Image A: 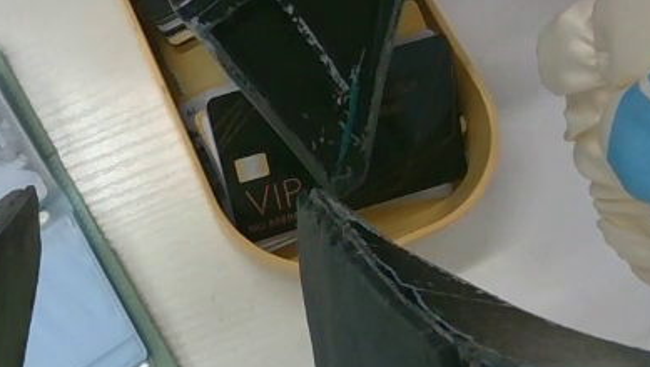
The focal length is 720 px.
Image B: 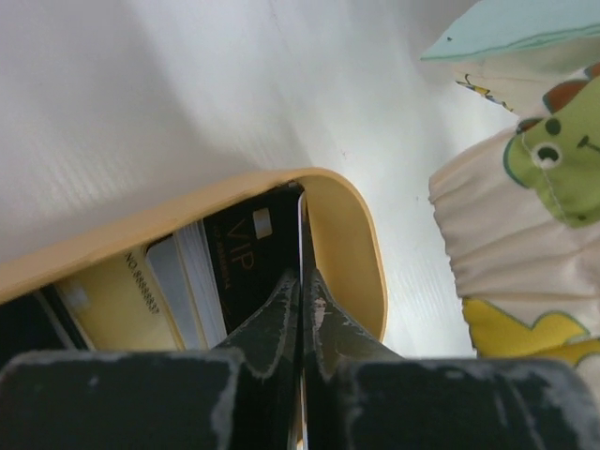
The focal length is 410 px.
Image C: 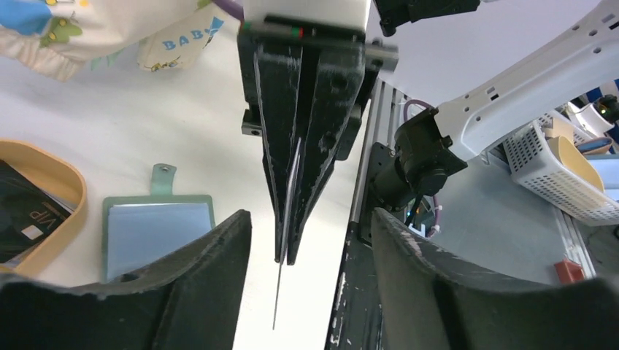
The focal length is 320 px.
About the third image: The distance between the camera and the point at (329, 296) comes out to 36.5 cm.
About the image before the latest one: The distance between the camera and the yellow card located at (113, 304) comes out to 13.4 cm.
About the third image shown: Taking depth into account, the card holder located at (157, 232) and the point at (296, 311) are 16.5 cm apart.
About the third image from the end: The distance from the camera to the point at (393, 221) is 27.1 cm.
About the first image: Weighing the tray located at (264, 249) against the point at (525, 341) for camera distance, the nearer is the point at (525, 341).
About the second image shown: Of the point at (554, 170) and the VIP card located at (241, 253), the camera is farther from the VIP card located at (241, 253).
